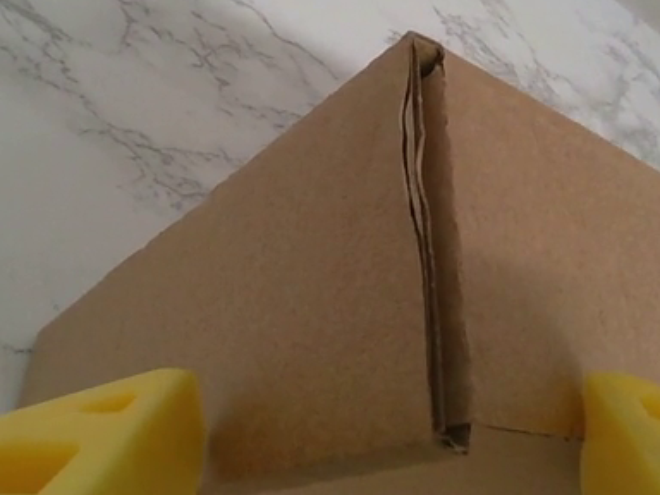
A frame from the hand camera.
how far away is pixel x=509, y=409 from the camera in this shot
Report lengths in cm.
~7.8 centimeters

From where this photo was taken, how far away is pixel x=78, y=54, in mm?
~236 millimeters

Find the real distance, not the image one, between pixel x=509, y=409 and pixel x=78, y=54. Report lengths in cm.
~21.0 centimeters

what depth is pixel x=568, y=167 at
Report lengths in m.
~0.105 meters

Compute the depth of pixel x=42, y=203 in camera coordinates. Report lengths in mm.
~214 millimeters

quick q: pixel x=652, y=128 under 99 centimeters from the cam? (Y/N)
Y

